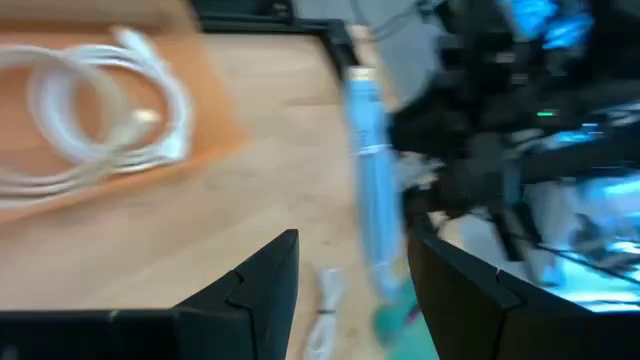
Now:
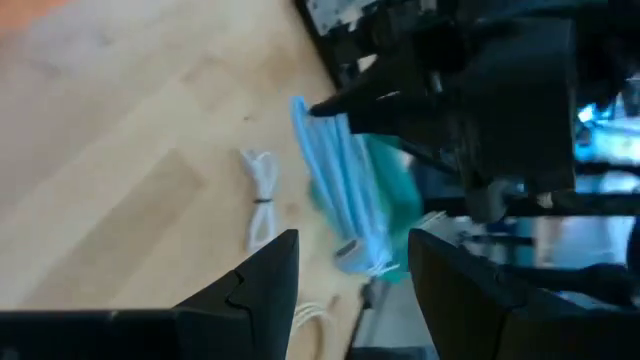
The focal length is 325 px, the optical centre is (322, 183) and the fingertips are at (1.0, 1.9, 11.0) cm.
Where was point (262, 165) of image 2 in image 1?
[330, 279]
